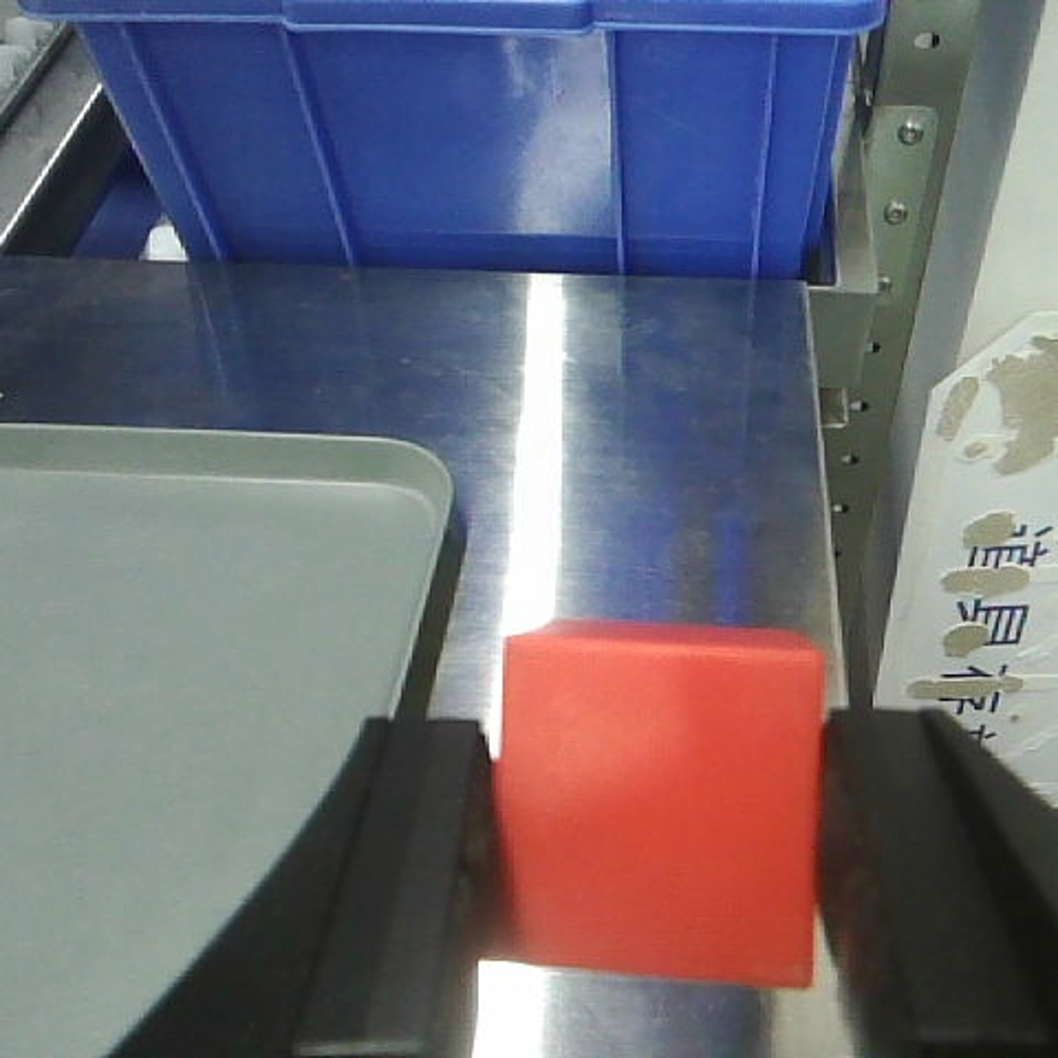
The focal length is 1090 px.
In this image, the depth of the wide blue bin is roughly fifty centimetres.
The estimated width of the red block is three centimetres.
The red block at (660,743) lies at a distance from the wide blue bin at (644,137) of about forty-four centimetres.
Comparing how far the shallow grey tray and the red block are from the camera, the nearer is the red block.
